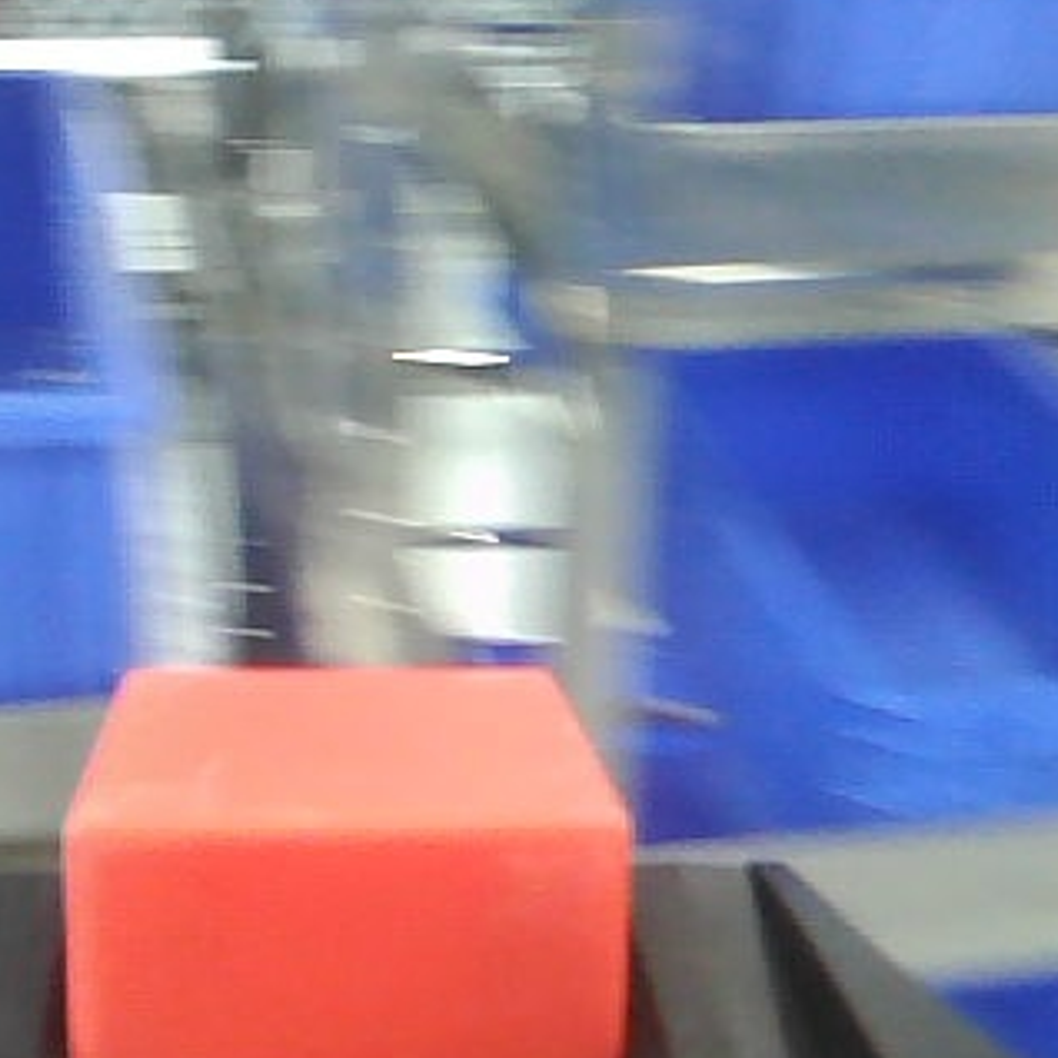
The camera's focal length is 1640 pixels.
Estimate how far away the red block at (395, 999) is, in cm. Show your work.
True size ~ 3.4 cm
Opposite edges: (68, 999), (630, 999)
Size in pixels = 630 - 68 = 562 px
Distance from the camera = focal length * true size / size in pixels = 1640 * 3.4 / 562 = 9.9 cm
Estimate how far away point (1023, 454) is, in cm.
116.0
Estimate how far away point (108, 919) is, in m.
0.097
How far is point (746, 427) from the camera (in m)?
1.252
